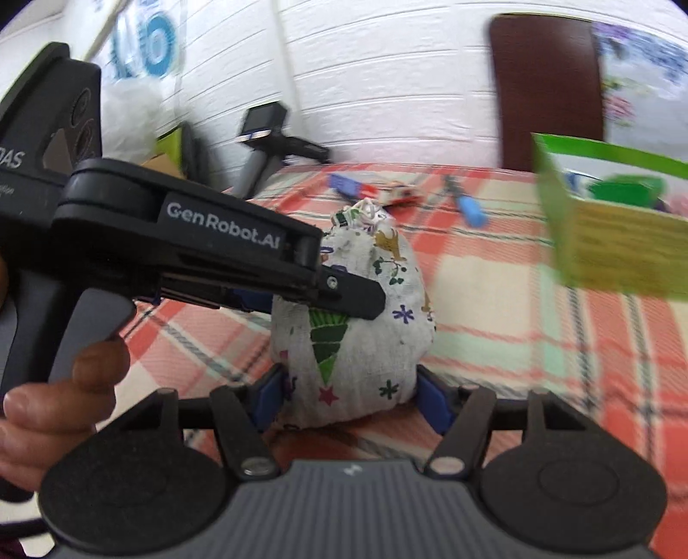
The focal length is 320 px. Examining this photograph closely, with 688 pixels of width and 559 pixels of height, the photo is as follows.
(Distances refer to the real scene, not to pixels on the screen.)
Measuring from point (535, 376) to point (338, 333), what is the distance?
0.364 feet

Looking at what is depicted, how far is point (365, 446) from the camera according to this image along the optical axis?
14.2cm

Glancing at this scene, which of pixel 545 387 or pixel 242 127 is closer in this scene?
pixel 545 387

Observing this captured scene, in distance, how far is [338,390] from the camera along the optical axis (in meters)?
0.126

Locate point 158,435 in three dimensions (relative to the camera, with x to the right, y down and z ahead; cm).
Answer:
(-4.4, 3.2, 5.8)

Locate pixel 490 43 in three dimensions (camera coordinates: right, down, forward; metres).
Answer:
(0.198, -0.354, 0.307)

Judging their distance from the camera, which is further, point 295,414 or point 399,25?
point 399,25

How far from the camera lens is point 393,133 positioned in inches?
19.30

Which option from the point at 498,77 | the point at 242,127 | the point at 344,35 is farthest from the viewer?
the point at 242,127

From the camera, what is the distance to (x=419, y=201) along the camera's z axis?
339mm

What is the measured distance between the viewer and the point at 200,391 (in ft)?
0.618

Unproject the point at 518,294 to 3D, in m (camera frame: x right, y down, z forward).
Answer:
(0.117, 0.000, 0.197)

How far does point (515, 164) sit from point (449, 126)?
0.120 metres

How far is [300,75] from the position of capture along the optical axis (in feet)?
1.615

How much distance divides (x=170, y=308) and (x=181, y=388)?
0.347 feet

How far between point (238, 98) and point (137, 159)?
0.922 ft

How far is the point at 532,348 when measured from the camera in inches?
6.37

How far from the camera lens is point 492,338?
175 millimetres

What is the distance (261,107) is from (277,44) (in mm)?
159

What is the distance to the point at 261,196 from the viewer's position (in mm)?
456

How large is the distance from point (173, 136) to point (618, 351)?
0.935m

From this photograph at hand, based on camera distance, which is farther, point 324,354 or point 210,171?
point 210,171

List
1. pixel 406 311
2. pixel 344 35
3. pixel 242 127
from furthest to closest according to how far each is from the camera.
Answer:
1. pixel 242 127
2. pixel 344 35
3. pixel 406 311
